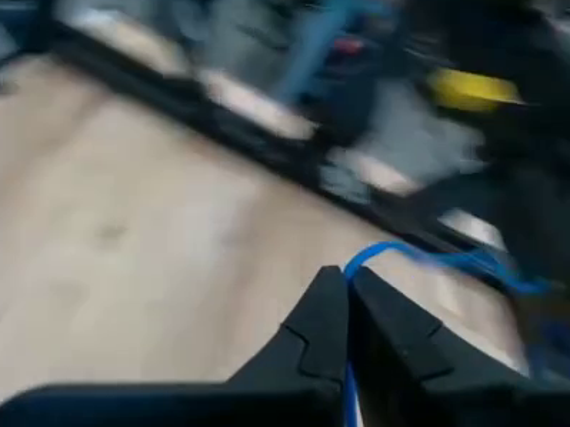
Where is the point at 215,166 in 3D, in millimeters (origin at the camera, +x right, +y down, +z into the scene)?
(-84, -57, 556)

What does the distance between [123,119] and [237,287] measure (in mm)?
238

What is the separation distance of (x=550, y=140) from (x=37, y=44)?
539 mm

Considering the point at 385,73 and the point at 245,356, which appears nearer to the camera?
the point at 245,356

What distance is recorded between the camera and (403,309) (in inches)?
3.16

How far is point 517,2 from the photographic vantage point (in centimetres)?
21.4

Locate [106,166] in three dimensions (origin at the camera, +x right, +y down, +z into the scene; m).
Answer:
(-0.179, -0.048, 0.468)

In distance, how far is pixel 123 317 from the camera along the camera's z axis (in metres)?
0.37

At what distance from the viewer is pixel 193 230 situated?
1.543 feet

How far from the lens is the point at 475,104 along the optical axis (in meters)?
0.25

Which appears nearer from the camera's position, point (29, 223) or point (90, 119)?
point (29, 223)

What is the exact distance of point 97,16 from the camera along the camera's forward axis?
62.5cm

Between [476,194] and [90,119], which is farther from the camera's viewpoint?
[90,119]

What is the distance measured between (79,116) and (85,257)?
182mm

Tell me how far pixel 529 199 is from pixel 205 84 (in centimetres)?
48.3

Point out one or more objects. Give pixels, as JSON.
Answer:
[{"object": "blue cord", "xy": [443, 259]}]

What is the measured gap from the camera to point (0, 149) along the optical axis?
417mm

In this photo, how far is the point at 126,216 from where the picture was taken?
43.9cm
